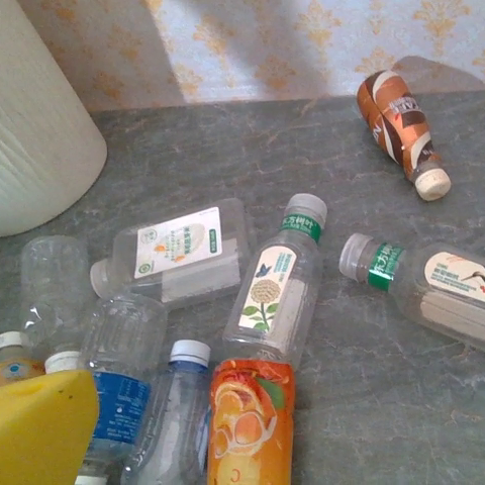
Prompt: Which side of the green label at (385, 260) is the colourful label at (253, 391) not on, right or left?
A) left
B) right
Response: B

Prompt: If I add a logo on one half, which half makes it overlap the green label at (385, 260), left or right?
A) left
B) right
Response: B

